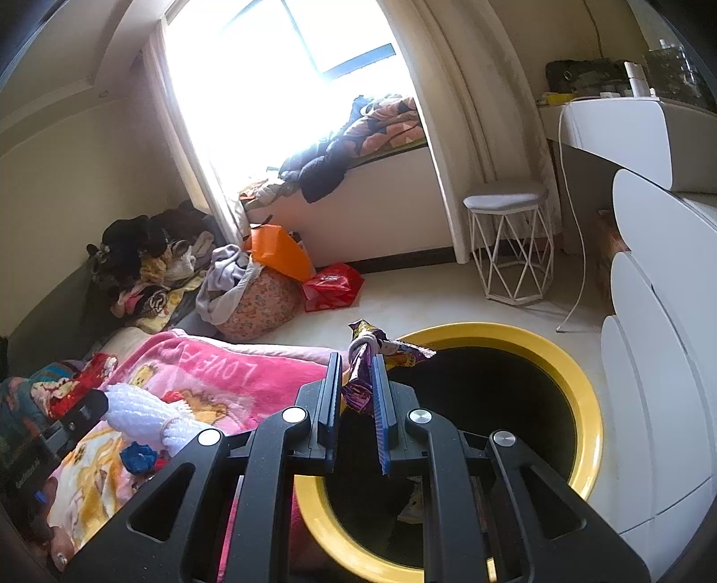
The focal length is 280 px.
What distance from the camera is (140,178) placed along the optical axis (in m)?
1.865

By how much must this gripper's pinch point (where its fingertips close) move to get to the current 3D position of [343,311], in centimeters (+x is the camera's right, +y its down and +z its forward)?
(-7.8, 5.7, 133.4)

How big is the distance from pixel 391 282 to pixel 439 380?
1248 millimetres

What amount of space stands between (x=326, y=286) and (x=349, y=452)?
1.298 m

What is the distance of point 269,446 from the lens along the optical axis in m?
0.063

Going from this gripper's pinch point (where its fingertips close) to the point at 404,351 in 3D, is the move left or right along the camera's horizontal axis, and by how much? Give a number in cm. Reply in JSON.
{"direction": "right", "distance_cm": 2.4}

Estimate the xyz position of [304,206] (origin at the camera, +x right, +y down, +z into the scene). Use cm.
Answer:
(-32.2, -53.3, 159.8)

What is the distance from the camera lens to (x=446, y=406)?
31.1 centimetres

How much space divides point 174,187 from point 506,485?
2.855 metres

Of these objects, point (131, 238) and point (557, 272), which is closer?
point (557, 272)

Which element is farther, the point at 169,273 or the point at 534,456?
the point at 169,273

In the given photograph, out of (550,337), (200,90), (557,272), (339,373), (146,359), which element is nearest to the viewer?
(339,373)

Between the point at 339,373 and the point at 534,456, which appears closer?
the point at 534,456

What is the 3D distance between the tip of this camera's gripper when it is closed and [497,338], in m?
0.195

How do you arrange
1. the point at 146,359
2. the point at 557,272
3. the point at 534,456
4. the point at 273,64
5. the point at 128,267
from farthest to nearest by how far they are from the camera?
the point at 273,64 > the point at 128,267 > the point at 557,272 > the point at 146,359 > the point at 534,456

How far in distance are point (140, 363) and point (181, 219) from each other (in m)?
1.393

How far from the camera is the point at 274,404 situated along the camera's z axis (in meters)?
0.326

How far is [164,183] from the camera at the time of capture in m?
2.041

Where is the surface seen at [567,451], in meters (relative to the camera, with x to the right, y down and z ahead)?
(0.174, 0.130, 0.148)

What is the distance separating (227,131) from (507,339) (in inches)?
95.37

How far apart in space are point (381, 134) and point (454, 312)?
906 millimetres

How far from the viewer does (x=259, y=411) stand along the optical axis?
12.83 inches

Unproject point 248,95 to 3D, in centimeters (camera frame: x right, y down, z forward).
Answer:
(-101.9, -185.9, 192.5)

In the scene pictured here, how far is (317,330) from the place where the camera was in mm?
1406

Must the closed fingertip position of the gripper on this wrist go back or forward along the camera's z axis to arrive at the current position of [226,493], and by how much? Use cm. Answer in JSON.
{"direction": "back", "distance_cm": 7.4}

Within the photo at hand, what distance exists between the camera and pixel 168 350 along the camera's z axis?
23.82 inches

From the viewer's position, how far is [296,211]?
1638 millimetres
